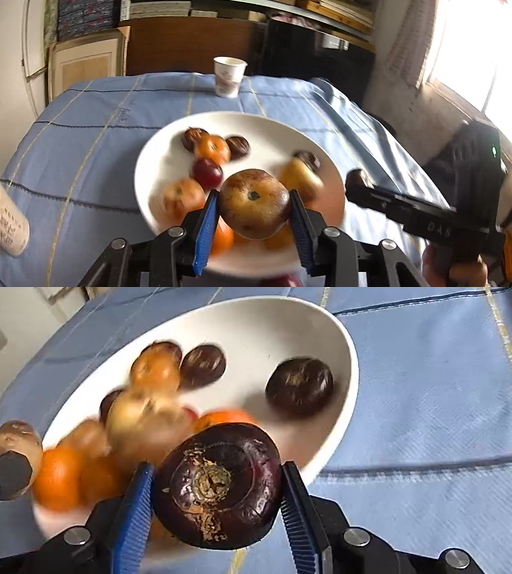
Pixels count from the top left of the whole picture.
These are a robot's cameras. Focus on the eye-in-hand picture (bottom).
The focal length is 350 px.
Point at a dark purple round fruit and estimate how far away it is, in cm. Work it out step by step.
Position in the image: (219, 492)
Edge pixels: (216, 425), (217, 550)
Span in pixels = sqrt((217 - 216)**2 + (550 - 425)**2) = 125 px
True span ~ 4.2 cm
Distance from the camera = focal length * true span / span in pixels = 350 * 4.2 / 125 = 11.8 cm
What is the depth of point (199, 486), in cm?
11.0
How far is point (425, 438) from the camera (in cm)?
17.2
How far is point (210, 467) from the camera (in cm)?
11.2
